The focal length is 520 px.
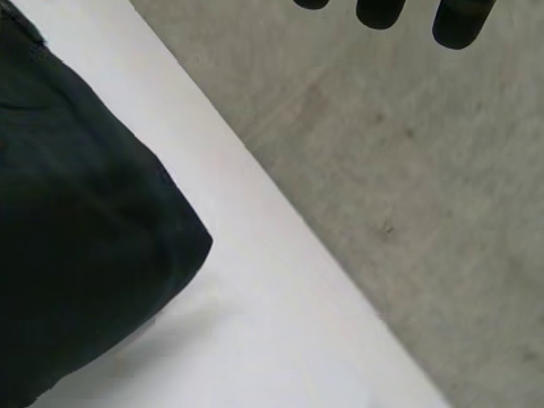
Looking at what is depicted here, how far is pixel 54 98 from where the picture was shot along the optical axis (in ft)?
0.824

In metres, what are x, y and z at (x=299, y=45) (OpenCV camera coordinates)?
(0.034, -0.203, 0.672)

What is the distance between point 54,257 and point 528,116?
54.4 cm

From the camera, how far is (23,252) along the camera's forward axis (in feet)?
0.615

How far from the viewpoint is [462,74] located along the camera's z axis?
0.608 metres

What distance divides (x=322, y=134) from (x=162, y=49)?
0.256 m

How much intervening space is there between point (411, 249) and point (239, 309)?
0.314m

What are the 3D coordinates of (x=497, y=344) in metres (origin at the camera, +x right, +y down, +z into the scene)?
(0.253, 0.159, 0.616)

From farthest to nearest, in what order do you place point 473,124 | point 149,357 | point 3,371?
1. point 473,124
2. point 149,357
3. point 3,371

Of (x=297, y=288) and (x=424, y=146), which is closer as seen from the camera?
(x=297, y=288)

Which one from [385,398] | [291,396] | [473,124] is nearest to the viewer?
[291,396]

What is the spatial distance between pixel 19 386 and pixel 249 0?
614mm

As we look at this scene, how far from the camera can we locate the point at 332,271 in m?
0.635

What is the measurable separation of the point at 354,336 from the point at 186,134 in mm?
276

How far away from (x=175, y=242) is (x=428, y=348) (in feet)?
1.520

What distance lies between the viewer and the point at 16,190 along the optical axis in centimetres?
19.3

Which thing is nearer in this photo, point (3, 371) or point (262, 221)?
point (3, 371)

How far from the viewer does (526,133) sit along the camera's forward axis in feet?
1.941

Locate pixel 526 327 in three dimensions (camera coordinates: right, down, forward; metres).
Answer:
(0.279, 0.136, 0.604)

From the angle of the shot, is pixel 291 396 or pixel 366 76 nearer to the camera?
pixel 291 396

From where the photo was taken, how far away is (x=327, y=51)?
0.661 m

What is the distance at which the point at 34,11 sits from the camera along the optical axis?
465mm

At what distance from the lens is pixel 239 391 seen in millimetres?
327
